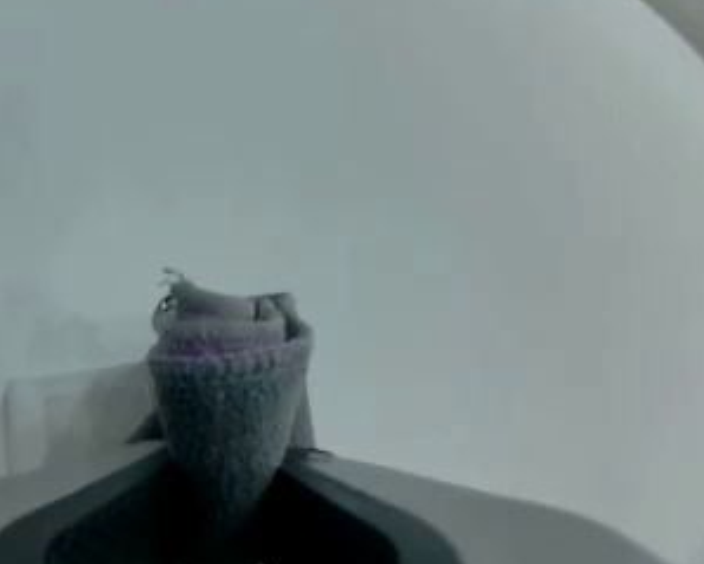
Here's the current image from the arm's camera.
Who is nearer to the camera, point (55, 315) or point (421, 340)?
Point (55, 315)
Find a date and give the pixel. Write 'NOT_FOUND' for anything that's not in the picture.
NOT_FOUND
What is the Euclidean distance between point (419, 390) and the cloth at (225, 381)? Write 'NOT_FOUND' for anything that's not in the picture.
Around 0.099m
